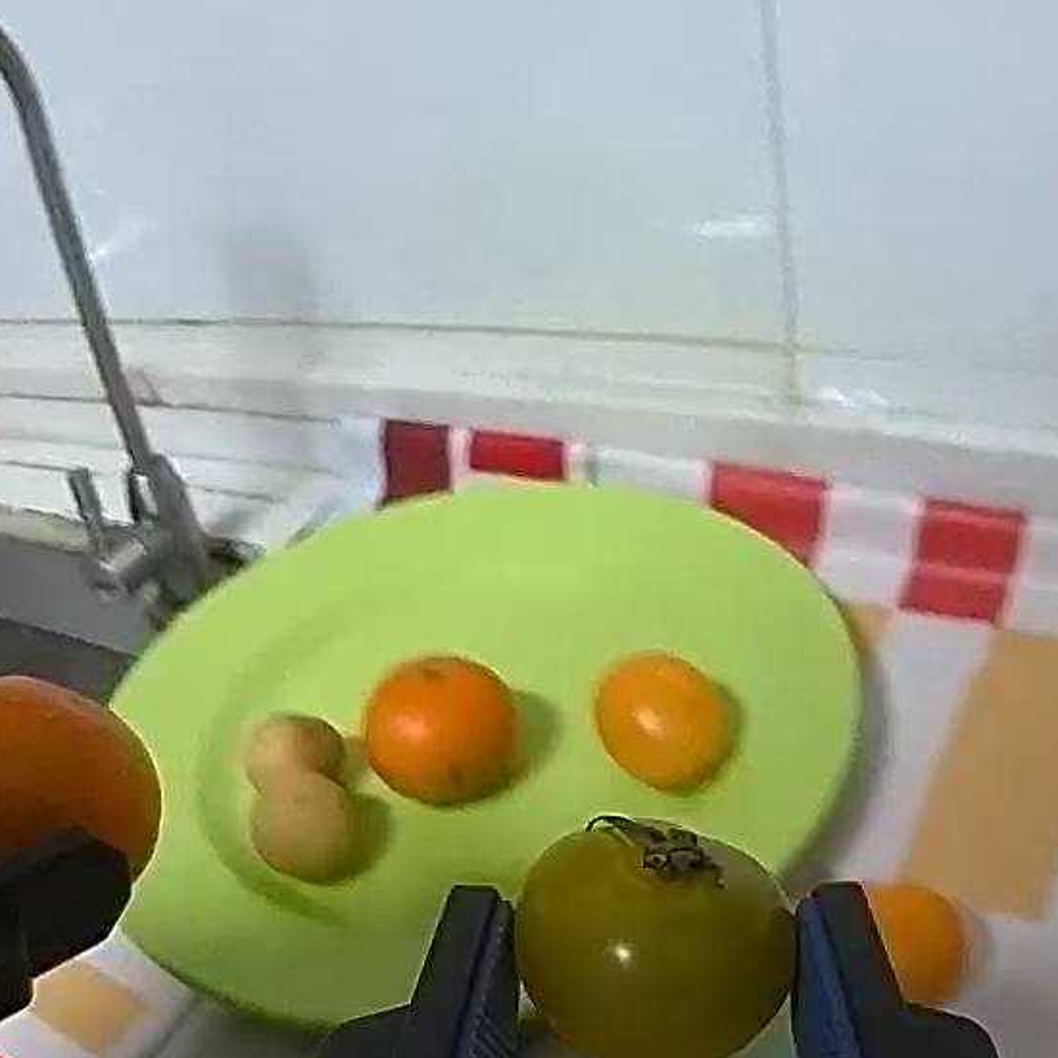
Query: In a mirrored copy of the camera image, which side of the green fruit at pixel (651, 939) would the orange at pixel (438, 732) appear on: left or right?
a) left
b) right
Result: b
Query: When the orange at pixel (438, 732) is pulled away from the green fruit at pixel (651, 939), which side of the orange at pixel (438, 732) goes last, left or right?
a) right
b) left
Result: a
Query: Is it correct to say that the green fruit at pixel (651, 939) sits nearer to the camera than the orange at pixel (438, 732)?
a) no
b) yes
Result: b
